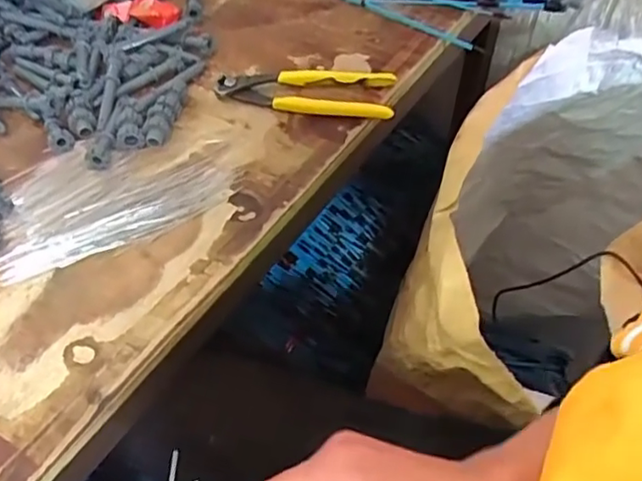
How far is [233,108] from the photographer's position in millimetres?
565

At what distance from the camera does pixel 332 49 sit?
626 millimetres

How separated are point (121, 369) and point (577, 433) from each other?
0.289m

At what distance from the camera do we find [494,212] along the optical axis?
0.921 meters

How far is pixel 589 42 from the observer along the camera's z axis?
26.47 inches

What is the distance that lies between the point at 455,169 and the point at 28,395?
41.3cm

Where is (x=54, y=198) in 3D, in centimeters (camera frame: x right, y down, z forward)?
(-23.1, -3.6, 50.9)

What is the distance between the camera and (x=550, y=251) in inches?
38.26

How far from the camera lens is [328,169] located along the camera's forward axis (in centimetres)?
52.5

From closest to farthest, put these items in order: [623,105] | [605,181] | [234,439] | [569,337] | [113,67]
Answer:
1. [234,439]
2. [113,67]
3. [623,105]
4. [605,181]
5. [569,337]

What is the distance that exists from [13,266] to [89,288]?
66 millimetres

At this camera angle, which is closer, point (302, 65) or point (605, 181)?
point (302, 65)

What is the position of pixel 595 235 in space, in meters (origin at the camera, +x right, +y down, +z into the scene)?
(0.415, -0.006, 0.928)

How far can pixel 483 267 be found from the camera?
40.14 inches

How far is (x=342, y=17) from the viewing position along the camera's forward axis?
64.6cm

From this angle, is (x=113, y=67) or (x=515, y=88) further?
(x=515, y=88)

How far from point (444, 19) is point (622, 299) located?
336 mm

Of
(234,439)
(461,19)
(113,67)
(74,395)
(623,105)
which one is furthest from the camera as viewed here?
(623,105)

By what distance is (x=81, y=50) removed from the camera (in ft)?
1.965

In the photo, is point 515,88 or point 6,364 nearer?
point 6,364

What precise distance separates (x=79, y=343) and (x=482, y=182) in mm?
612

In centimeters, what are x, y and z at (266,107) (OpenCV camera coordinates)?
(-5.1, -12.4, 56.6)

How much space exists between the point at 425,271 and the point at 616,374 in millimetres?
299
